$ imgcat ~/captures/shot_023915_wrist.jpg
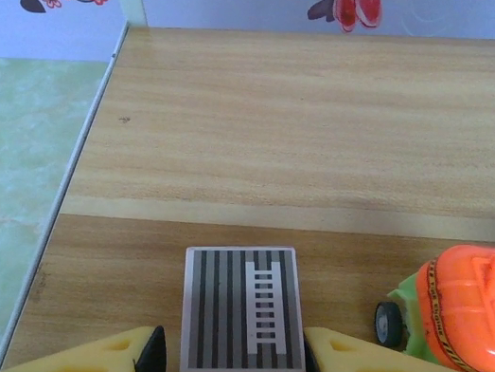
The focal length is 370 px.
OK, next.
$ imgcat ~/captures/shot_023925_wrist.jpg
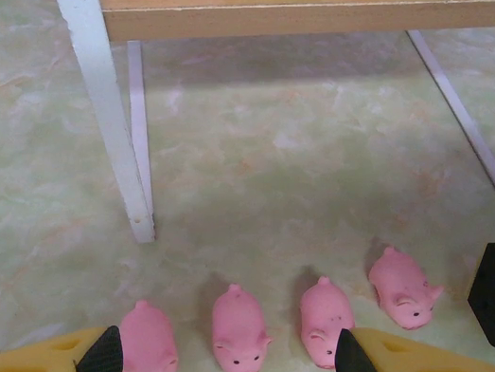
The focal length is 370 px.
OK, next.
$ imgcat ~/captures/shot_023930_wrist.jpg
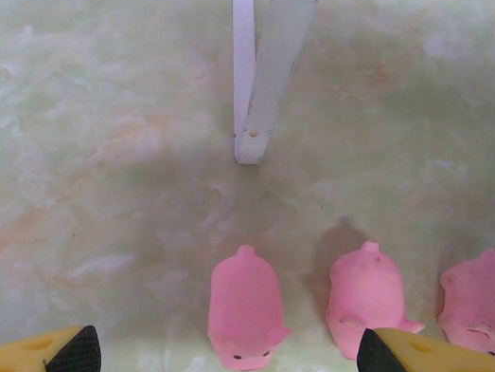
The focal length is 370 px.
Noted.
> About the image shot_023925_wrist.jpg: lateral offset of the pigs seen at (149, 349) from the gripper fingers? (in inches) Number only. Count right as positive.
-1.7
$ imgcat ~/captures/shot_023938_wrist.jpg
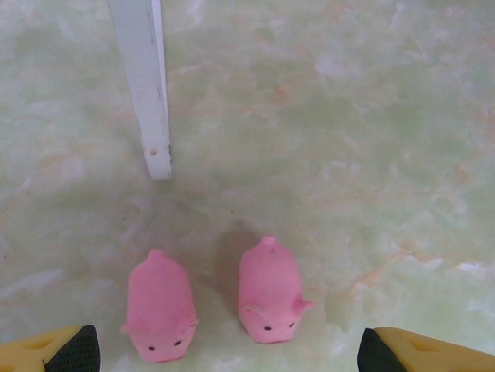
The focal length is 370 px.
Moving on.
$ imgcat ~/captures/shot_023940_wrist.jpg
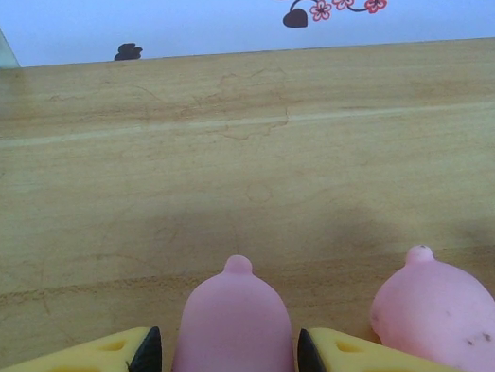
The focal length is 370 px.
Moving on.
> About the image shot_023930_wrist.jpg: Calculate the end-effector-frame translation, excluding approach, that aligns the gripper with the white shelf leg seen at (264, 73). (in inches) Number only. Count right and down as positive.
0.4, -2.0
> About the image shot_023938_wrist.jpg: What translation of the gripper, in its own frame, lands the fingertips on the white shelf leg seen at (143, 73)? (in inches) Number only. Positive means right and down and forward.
-1.2, -2.0, 2.5
